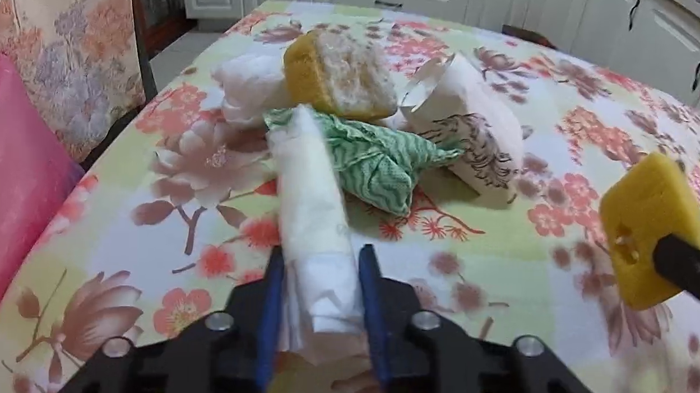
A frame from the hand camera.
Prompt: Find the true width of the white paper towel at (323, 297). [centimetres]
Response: 2.2

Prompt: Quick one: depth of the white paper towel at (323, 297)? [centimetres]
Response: 9.4

